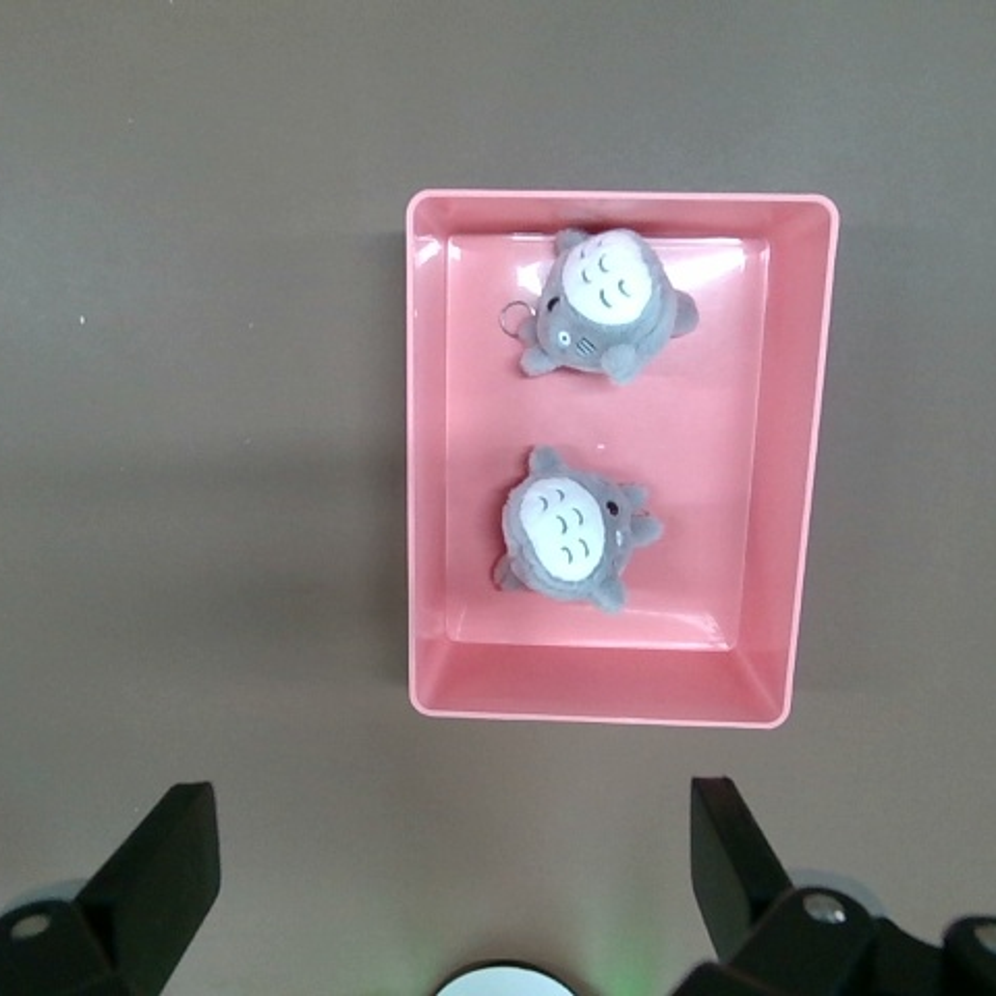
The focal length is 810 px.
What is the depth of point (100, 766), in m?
0.652
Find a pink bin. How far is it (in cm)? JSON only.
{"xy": [712, 426], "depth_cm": 56.5}
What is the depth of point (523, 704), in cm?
52.5
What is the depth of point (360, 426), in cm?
58.1
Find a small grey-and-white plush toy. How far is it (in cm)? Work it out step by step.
Location: (573, 528)
Edge pixels: (505, 509), (628, 560)
Size in the image = √((628 − 505)² + (560 − 509)²) = 133 px
Physical size ≈ 9.0 cm
Distance = focal length × physical size ÷ size in the image = 810 × 9.0 ÷ 133 = 54.8 cm
